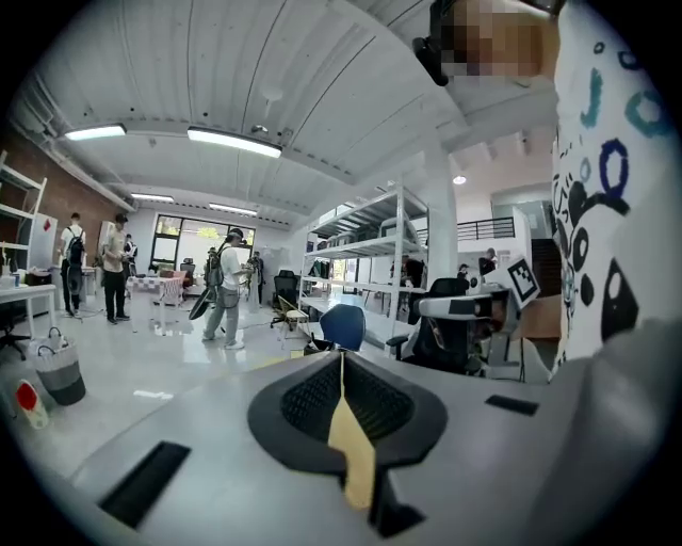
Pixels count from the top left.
### Which one is closer up, the spot at (371, 326) or the spot at (401, 156)?
the spot at (371, 326)

### Let me know the depth of the spot at (264, 205). Give it in meters.
approximately 3.75 m

### how far between the spot at (264, 205) and the spot at (401, 156)
Give it in meters.
approximately 3.37 m

